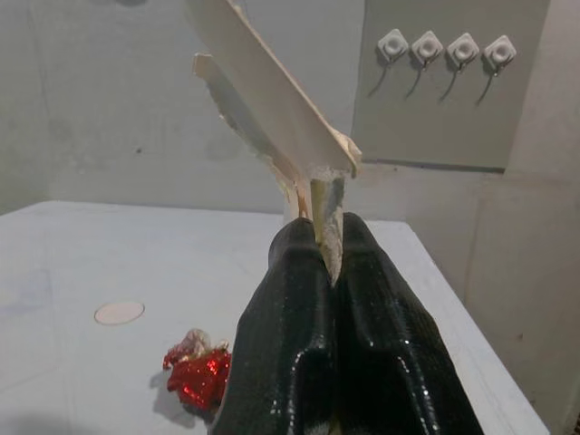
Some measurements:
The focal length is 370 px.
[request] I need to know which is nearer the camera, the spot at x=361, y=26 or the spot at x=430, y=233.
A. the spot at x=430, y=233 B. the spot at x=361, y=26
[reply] B
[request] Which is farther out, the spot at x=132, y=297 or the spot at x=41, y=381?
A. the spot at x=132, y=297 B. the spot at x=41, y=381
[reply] A
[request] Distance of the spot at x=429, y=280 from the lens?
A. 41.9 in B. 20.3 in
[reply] B
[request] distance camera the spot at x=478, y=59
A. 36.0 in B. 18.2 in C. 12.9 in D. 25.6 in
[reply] D
